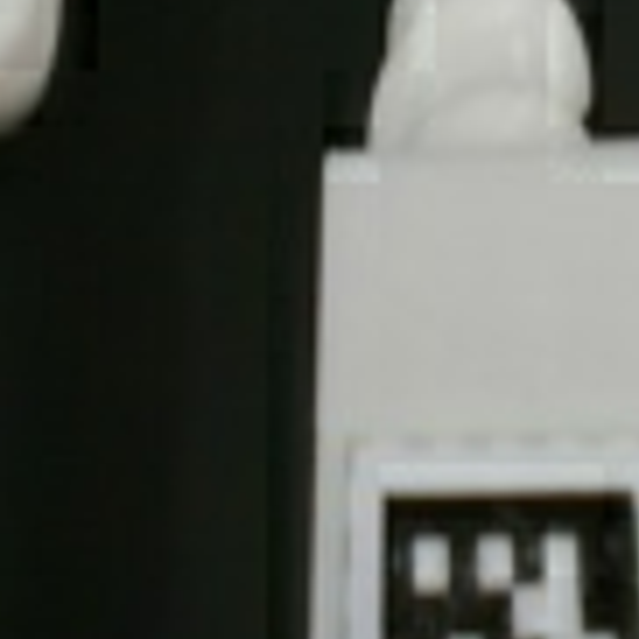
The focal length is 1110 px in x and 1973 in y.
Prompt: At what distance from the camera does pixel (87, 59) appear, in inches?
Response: 8.1 in.

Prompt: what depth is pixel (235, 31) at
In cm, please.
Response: 20.7 cm.

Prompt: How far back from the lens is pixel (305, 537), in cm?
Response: 18.7 cm.

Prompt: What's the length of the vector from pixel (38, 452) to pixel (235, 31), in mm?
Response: 55 mm.

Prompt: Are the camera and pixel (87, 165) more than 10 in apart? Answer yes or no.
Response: No.

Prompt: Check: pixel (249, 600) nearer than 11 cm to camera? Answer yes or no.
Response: No.

